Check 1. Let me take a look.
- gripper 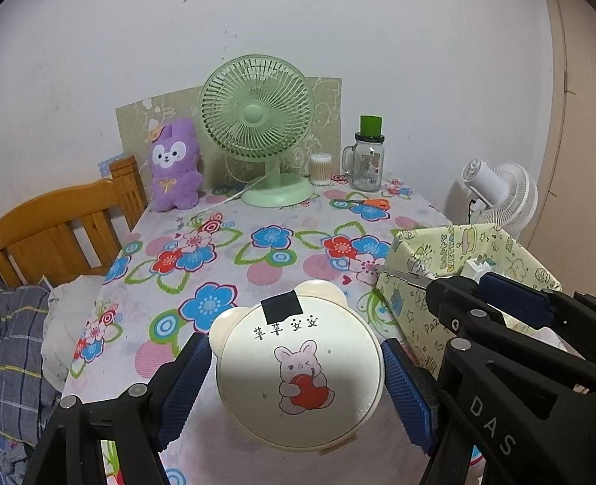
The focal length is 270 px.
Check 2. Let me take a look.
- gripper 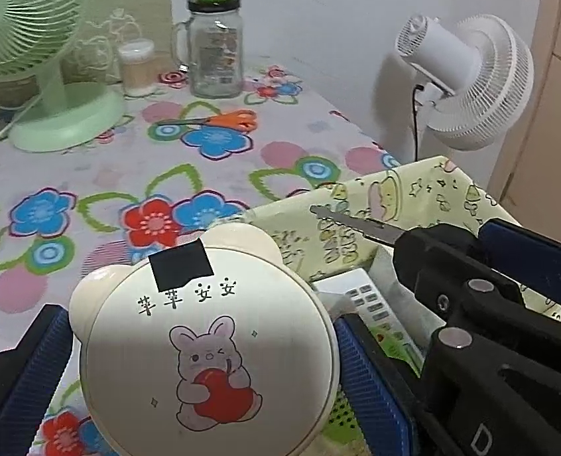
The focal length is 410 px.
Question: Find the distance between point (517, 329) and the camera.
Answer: about 7.4 cm

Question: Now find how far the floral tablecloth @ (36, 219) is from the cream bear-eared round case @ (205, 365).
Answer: about 34.5 cm

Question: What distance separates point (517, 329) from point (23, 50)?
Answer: about 45.0 cm

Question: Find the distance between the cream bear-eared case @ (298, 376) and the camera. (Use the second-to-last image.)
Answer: about 10.0 cm

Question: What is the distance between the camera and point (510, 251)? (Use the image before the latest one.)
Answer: about 29.0 cm

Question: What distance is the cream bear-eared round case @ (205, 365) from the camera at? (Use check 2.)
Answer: about 10.7 cm

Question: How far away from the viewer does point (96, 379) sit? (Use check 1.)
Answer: about 22.6 cm

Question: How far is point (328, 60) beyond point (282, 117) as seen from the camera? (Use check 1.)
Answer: about 13.2 cm

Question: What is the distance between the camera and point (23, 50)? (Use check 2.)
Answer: about 32.9 cm

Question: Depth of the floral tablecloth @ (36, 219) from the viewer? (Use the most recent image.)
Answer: about 36.2 cm

